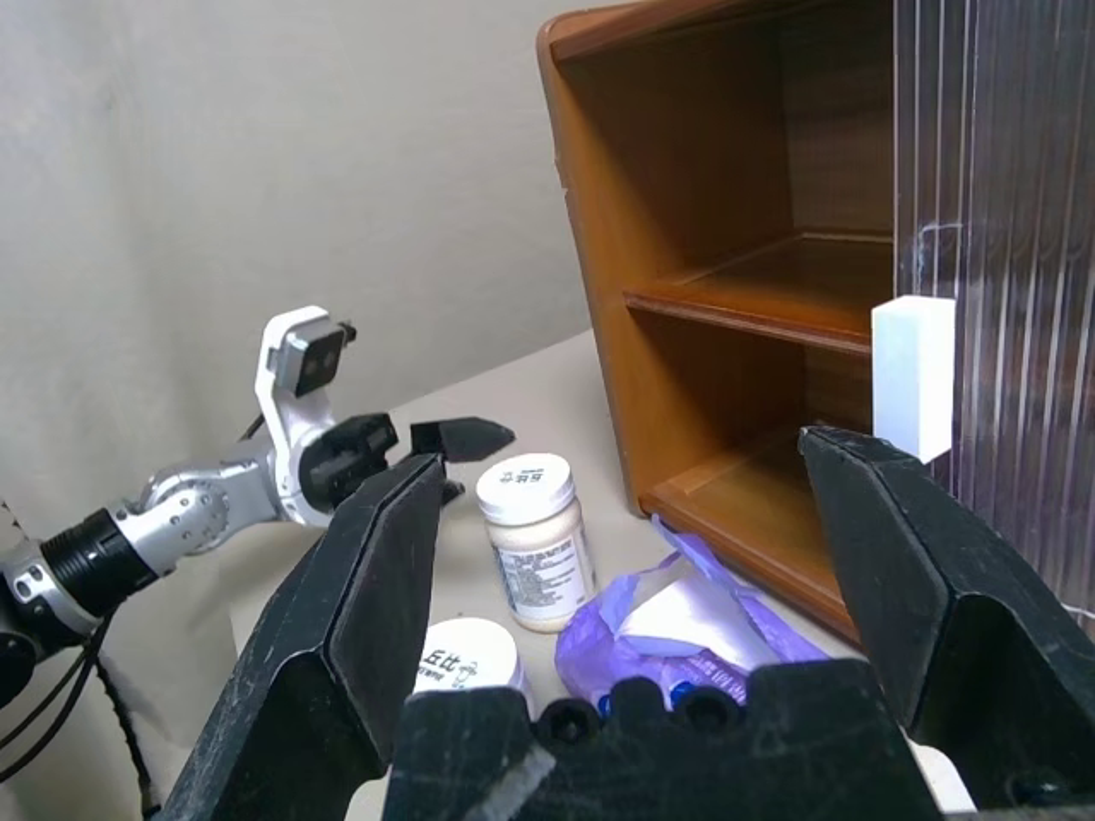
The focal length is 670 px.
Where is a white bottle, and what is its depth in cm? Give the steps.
Location: (531, 505)
Edge pixels: (496, 555), (582, 532)
Apparent size = sqrt((582 - 496)^2 + (555 - 532)^2) = 89 px
Real size ≈ 5.3 cm
Depth = focal length * real size / apparent size = 670 * 5.3 / 89 = 39.9 cm
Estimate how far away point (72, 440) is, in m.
0.79
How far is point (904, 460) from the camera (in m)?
0.09
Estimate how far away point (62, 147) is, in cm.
70.9
